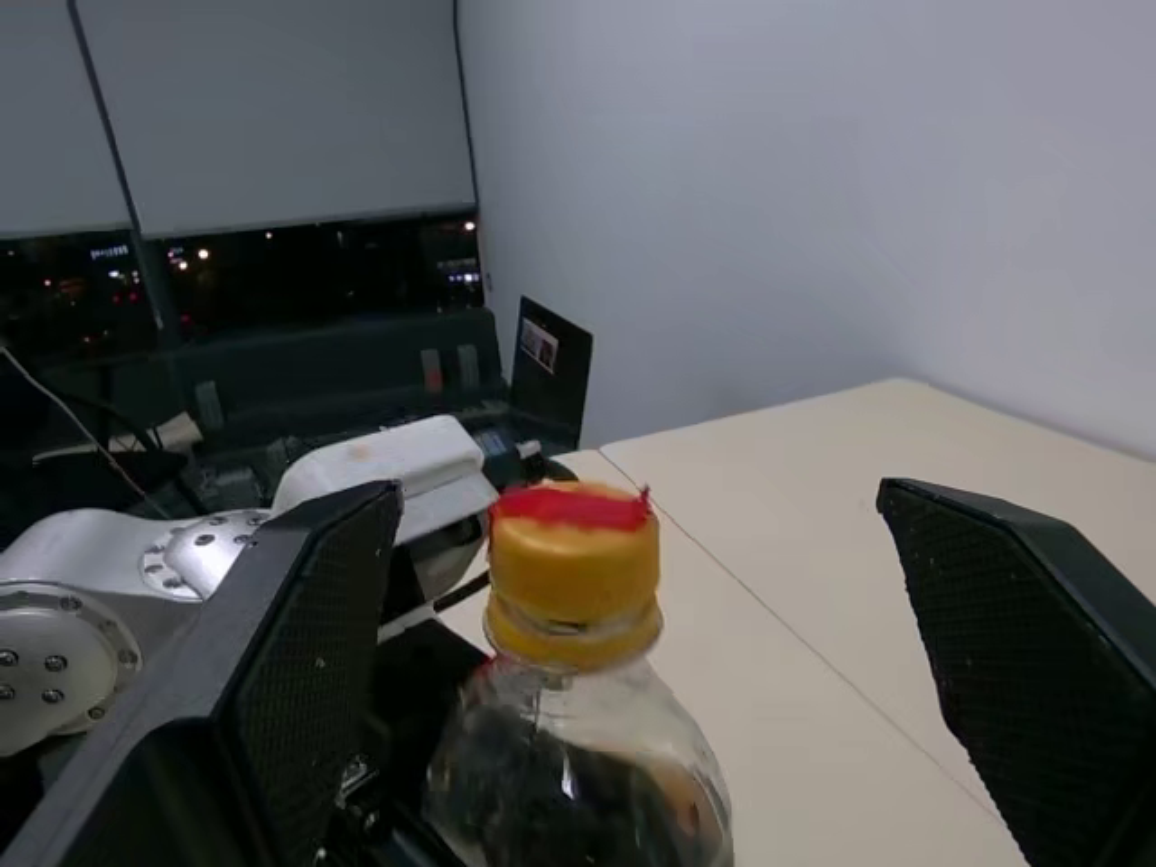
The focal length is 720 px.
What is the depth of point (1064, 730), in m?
0.07
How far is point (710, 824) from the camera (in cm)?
11.6
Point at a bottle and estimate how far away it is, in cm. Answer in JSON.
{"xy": [571, 763], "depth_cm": 11.2}
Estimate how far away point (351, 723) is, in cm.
8.1
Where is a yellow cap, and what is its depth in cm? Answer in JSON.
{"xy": [571, 542], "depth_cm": 10.0}
